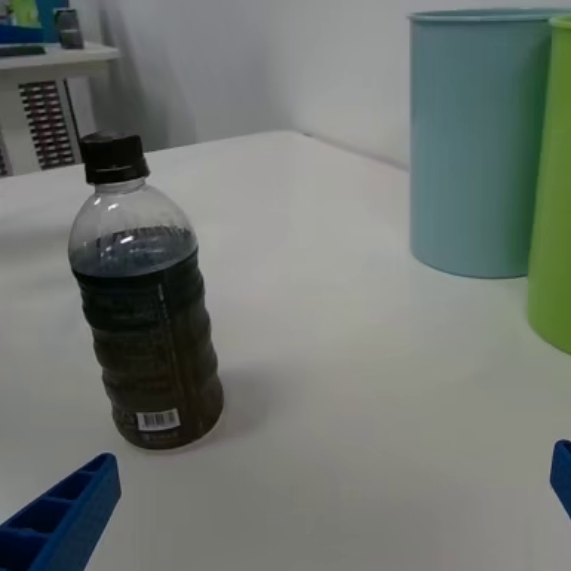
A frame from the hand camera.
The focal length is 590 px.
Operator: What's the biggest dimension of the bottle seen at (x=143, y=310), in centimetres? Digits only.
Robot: 18.4
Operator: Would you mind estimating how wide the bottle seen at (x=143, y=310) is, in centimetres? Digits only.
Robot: 6.5
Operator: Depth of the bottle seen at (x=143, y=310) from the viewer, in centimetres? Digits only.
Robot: 30.3
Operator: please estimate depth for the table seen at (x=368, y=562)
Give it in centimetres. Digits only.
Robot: 27.8
